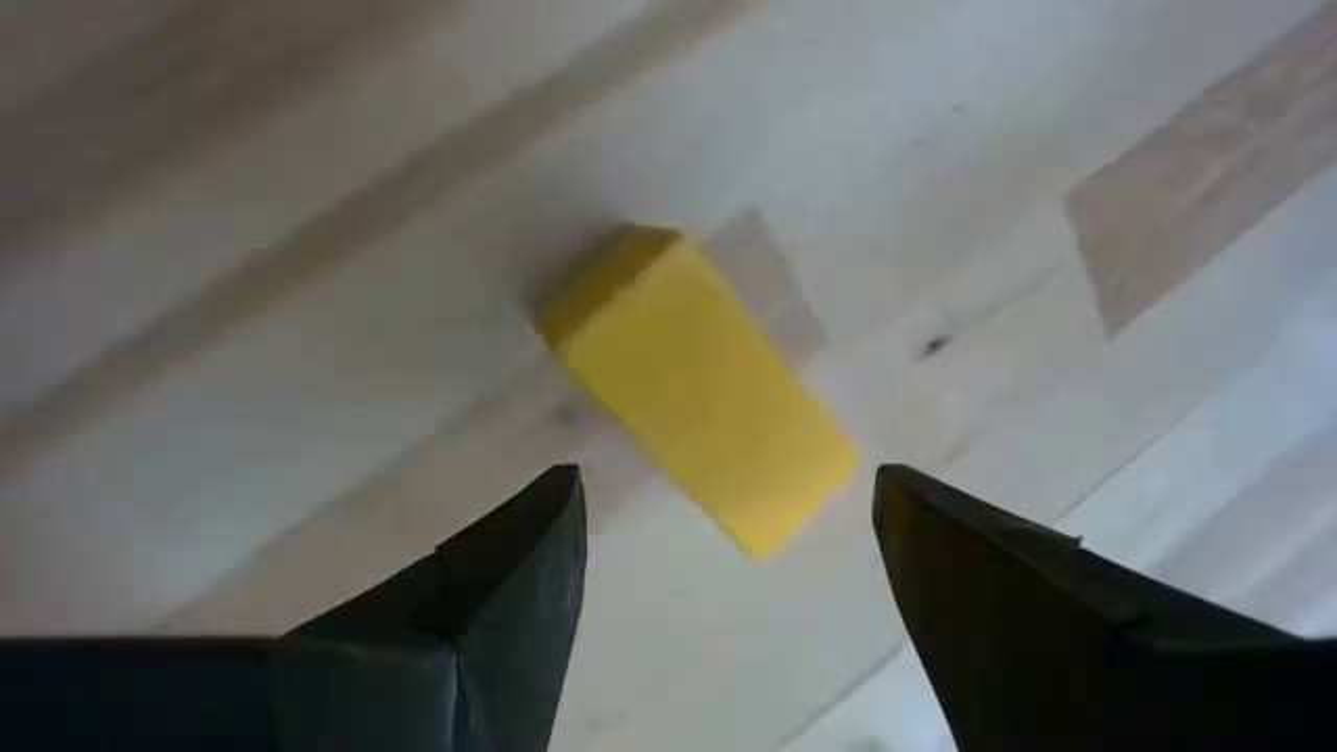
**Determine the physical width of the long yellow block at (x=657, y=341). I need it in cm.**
Something like 2.9 cm.

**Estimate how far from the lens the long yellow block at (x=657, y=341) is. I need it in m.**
It's roughly 0.116 m from the lens.

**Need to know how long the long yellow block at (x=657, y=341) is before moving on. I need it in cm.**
6.5 cm or so.

